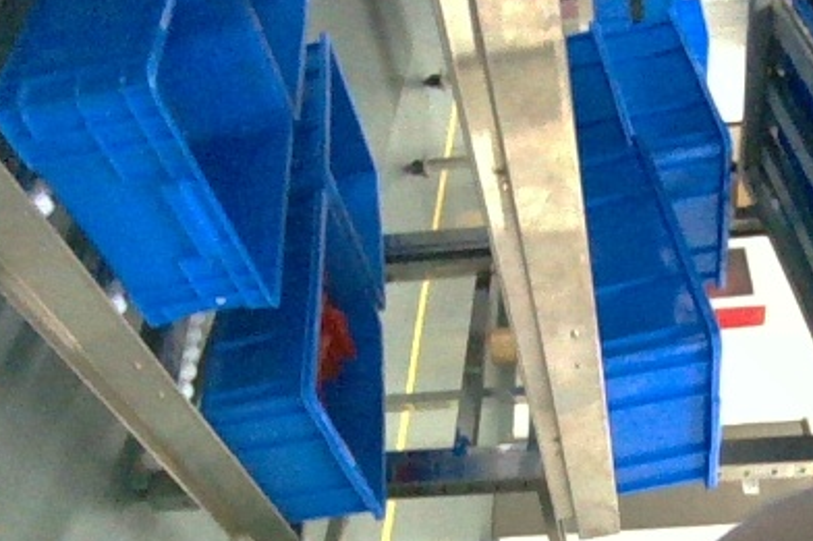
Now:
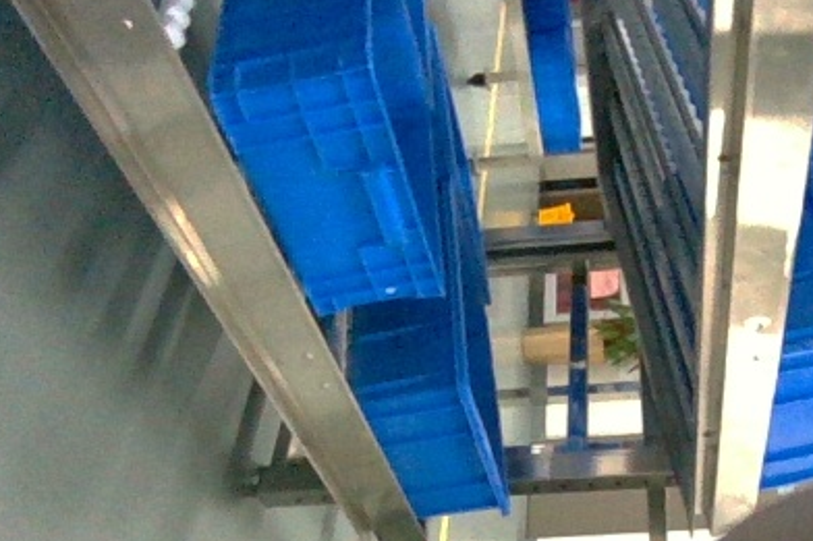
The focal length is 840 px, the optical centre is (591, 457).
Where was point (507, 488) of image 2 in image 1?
[383, 492]
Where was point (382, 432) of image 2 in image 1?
[241, 438]
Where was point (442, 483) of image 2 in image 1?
[308, 488]
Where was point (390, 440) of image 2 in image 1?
[251, 446]
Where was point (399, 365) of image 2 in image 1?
[248, 374]
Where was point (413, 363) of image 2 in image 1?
[262, 372]
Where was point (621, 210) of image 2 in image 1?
hidden
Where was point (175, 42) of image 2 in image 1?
out of view
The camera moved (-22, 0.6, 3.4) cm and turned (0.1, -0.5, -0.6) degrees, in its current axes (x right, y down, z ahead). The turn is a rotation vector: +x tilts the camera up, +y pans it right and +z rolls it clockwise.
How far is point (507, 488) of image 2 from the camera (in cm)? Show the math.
Match in image 1: (383, 492)
Lens distortion: small
With the camera's turn undone = (383, 492) rotated by (-0.1, 0.5, 0.6) degrees = (390, 491)
Disparity in x = 390 − 507 = -117 px
Pixels from centre = 390 − 591 = -201 px
Depth = (focal length × move right − pixels from centre × move ahead) ÷ disparity = (840 × (-22) − (-201) × 3.4) ÷ (-117) = (-18480 − (-683.4)) ÷ (-117) = -17796.6 ÷ (-117) = 152.1 cm
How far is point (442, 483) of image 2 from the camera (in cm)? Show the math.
Match in image 1: (308, 488)
Lens distortion: small
With the camera's turn undone = (308, 488) rotated by (-0.1, 0.5, 0.6) degrees = (316, 486)
Disparity in x = 316 − 442 = -126 px
Pixels from centre = 316 − 591 = -275 px
Depth = (focal length × move right − pixels from centre × move ahead) ÷ disparity = (840 × (-22) − (-275) × 3.4) ÷ (-126) = (-18480 − (-935)) ÷ (-126) = -17545 ÷ (-126) = 139.2 cm
